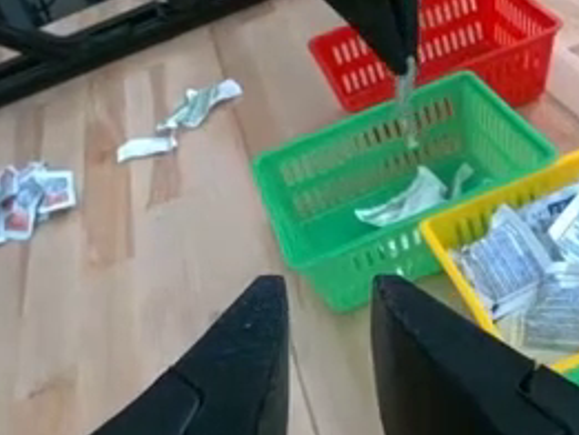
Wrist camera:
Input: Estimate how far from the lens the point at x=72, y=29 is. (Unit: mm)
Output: Around 862 mm
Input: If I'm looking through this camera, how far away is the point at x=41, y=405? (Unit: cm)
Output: Around 44 cm
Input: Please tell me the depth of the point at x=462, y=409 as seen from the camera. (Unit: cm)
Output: Around 8 cm
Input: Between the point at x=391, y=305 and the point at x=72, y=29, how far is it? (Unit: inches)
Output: Around 33 in
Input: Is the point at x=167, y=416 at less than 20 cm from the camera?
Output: Yes
